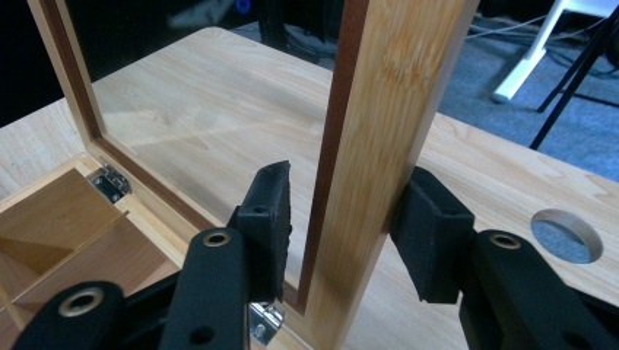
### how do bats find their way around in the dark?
many bats make high-pitched sounds and listen for the echoes.

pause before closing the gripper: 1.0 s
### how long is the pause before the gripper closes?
1.0 seconds

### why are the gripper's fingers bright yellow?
they're not yellow, they're black

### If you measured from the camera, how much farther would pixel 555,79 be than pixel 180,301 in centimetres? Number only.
133

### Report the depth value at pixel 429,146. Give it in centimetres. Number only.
33

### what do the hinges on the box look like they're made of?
shiny silver metal

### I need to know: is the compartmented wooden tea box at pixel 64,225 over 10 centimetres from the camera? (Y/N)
Y

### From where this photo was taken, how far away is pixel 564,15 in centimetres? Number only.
153

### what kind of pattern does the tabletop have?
it has a light wood grain pattern with soft streaks.

